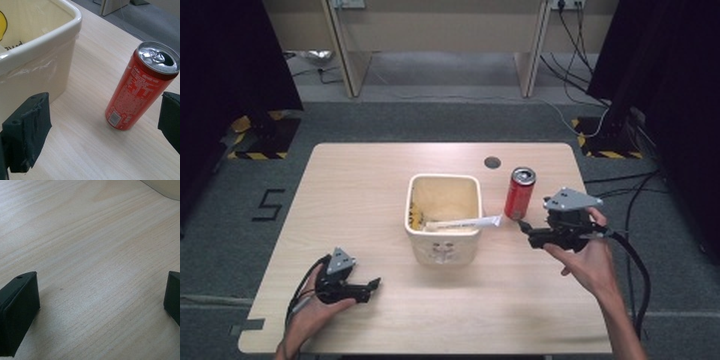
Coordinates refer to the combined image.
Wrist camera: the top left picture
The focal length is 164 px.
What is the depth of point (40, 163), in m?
0.23
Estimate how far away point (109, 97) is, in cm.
32.3
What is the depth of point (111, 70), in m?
0.37
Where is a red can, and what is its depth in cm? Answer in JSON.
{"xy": [143, 85], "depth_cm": 19.0}
